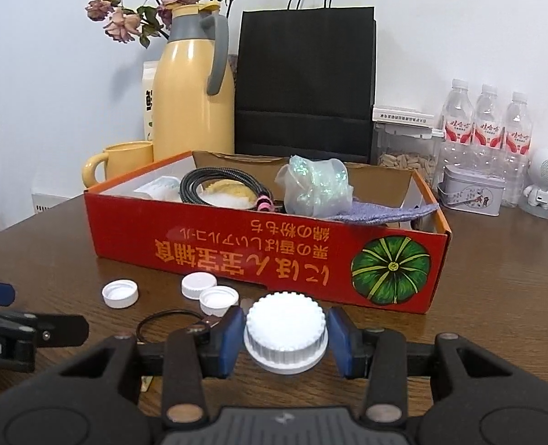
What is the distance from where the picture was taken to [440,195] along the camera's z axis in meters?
0.544

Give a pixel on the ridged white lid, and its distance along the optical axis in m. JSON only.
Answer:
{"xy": [286, 331], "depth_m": 0.130}

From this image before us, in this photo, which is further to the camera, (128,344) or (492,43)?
(492,43)

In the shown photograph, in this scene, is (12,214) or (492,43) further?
(12,214)

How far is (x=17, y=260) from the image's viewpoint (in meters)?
0.306

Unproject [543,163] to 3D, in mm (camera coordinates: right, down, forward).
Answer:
(502, -116, 479)

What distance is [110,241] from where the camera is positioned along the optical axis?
30.6 cm

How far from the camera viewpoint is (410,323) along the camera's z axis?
0.765ft

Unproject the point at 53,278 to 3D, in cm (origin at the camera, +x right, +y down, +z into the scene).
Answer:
(-21.6, 5.3, 27.7)

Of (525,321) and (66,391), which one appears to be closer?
(66,391)

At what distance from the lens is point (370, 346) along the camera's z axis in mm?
93

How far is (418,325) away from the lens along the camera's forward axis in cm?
23.2

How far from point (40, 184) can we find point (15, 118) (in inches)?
12.50

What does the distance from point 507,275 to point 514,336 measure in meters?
0.117

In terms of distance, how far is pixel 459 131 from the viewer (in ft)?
1.753

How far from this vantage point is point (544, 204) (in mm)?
509

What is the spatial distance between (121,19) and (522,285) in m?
0.731

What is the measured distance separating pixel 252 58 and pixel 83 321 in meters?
0.546
